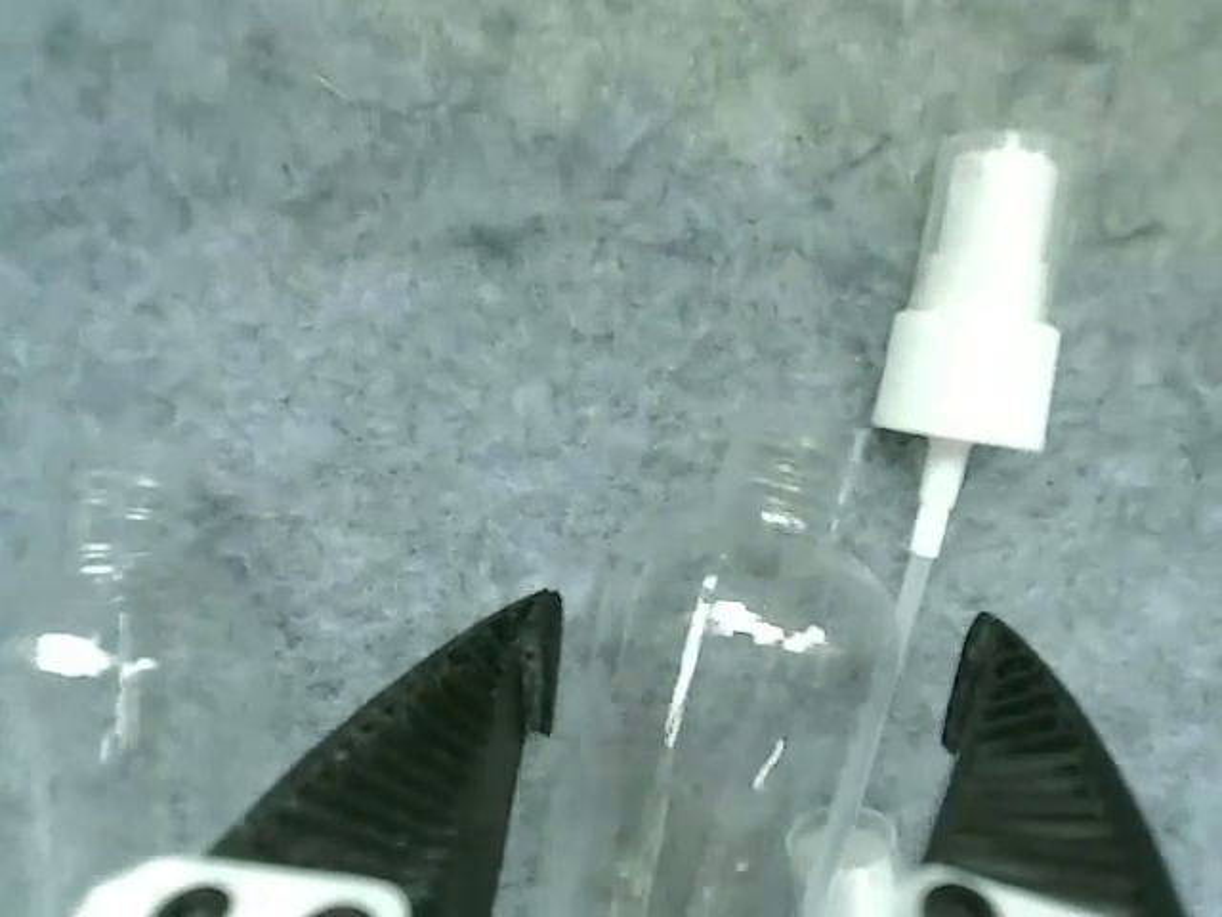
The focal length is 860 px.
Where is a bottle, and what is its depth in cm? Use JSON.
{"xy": [745, 631], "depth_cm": 14.3}
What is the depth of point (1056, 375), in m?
0.131
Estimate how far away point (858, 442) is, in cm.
13.6
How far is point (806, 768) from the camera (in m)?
0.147
